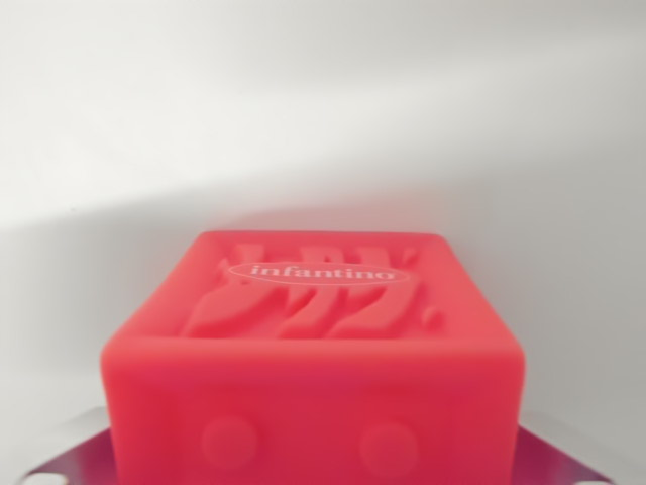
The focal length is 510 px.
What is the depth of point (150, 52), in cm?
10.1
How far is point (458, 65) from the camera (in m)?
0.102
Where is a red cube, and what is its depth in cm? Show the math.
Location: (290, 358)
Opposite edges: (102, 358), (523, 358)
Size in the image = 523 - 102 = 421 px
Real size ≈ 5.7 cm
Depth = focal length · real size / size in the image = 510 · 5.7 / 421 = 6.9 cm
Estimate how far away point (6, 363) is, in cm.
12.1
